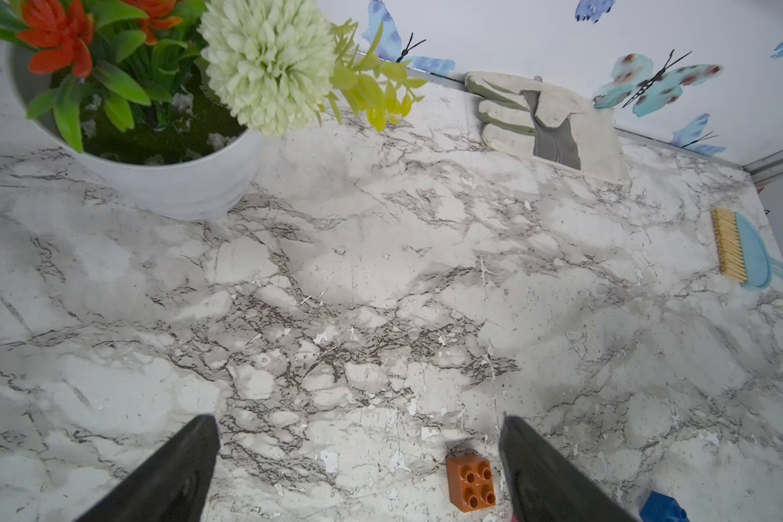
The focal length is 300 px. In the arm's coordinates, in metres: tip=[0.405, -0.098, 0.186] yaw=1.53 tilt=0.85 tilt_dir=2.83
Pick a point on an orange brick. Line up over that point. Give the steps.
Orange brick: pixel (468, 472)
Going straight down, the gripper lands at: (293, 393)
Offset right in the image ≈ 0.144 m
Offset up in the image ≈ -0.057 m
Image right, in the arm's axes = (cos(yaw), sin(yaw)) = (cos(1.53), sin(1.53)) = (0.041, 0.999)
Image up, in the arm's axes = (-sin(yaw), cos(yaw)) = (-0.999, 0.041)
Move = offset right × image right + offset up × image up = 0.144 × (0.041, 0.999) + (-0.057) × (-0.999, 0.041) = (0.063, 0.142) m
New position = tip + move = (0.405, -0.098) + (0.063, 0.142) = (0.468, 0.044) m
Length of the move = √(0.063² + 0.142²) = 0.155 m
Already lined up (within 0.02 m)? 0.155 ≥ 0.02, so no
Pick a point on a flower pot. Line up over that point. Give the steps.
Flower pot: pixel (188, 191)
Going straight down, the gripper lands at: (293, 393)
Offset right in the image ≈ -0.080 m
Offset up in the image ≈ 0.113 m
Image right, in the arm's axes = (cos(yaw), sin(yaw)) = (cos(1.53), sin(1.53)) = (0.041, 0.999)
Image up, in the arm's axes = (-sin(yaw), cos(yaw)) = (-0.999, 0.041)
Move = offset right × image right + offset up × image up = -0.080 × (0.041, 0.999) + 0.113 × (-0.999, 0.041) = (-0.116, -0.075) m
New position = tip + move = (0.405, -0.098) + (-0.116, -0.075) = (0.289, -0.173) m
Length of the move = √((-0.116)² + (-0.075)²) = 0.138 m
Already lined up (within 0.02 m)? 0.138 ≥ 0.02, so no
